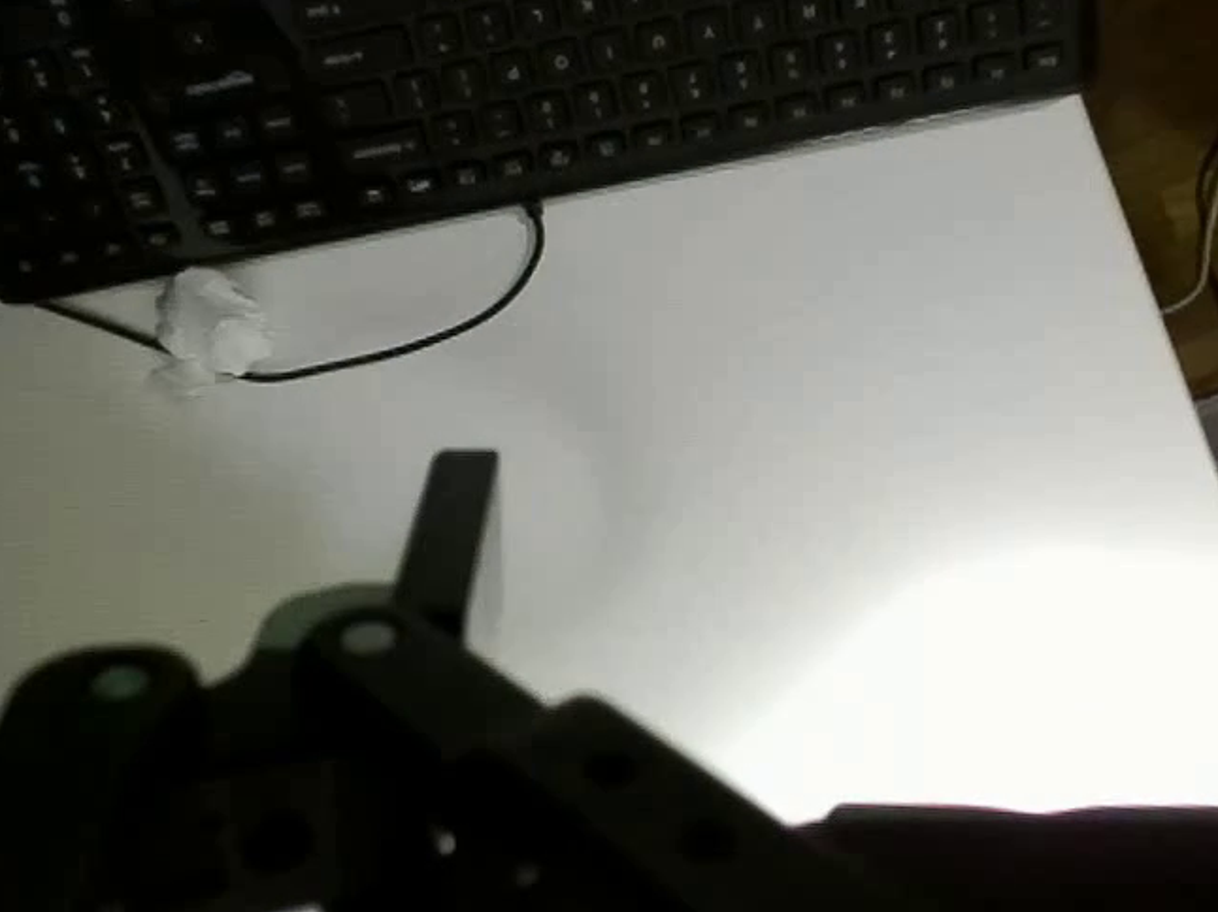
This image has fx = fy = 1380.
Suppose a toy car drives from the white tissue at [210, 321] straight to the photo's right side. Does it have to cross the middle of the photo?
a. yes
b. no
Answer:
a. yes
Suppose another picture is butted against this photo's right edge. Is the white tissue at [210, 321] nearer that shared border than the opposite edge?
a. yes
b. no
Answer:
b. no
